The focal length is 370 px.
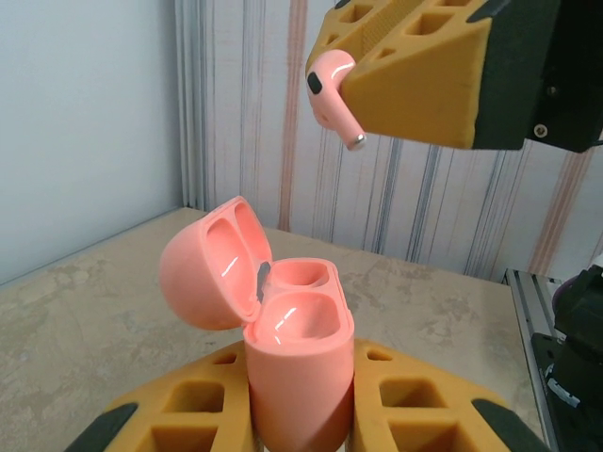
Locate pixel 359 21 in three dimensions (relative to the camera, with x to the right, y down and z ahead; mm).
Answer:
(20, -66, 118)

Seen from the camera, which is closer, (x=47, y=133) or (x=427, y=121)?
(x=427, y=121)

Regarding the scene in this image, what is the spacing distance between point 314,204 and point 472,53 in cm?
74.0

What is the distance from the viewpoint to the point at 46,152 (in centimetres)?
64.7

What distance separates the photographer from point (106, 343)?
45.1 cm

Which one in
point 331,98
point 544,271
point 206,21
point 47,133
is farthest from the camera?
point 206,21

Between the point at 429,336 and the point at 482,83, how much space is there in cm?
47.0

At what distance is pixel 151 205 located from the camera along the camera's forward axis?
36.02 inches

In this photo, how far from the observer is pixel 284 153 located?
82.0 centimetres

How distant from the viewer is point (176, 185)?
0.98m

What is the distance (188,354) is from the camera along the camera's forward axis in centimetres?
44.4

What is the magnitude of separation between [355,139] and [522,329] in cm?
56.7

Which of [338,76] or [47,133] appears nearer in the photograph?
[338,76]

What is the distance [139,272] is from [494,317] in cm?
56.5

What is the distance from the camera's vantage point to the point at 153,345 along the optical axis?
0.45 metres

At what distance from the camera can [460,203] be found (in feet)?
2.33

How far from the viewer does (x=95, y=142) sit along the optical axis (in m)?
0.73

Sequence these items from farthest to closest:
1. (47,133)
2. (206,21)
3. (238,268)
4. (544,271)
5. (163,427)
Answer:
1. (206,21)
2. (544,271)
3. (47,133)
4. (238,268)
5. (163,427)

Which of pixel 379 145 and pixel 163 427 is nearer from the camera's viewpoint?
pixel 163 427

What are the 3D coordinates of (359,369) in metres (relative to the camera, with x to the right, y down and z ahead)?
(0.012, 0.029, 0.074)

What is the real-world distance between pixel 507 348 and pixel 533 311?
0.13 m

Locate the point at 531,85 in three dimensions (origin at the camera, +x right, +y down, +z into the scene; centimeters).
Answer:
(7.1, -4.3, 11.2)

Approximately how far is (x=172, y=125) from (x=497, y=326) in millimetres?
817
